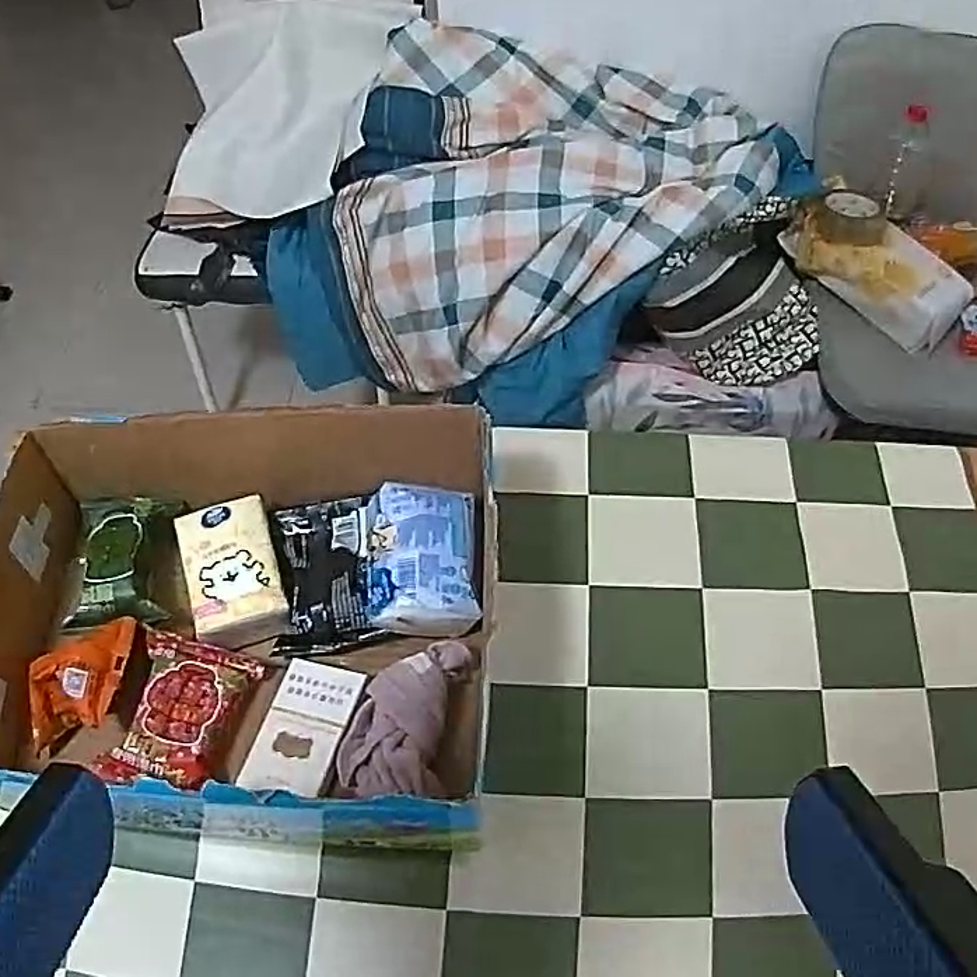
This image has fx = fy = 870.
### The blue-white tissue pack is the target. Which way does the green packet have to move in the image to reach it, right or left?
right

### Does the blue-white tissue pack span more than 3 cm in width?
yep

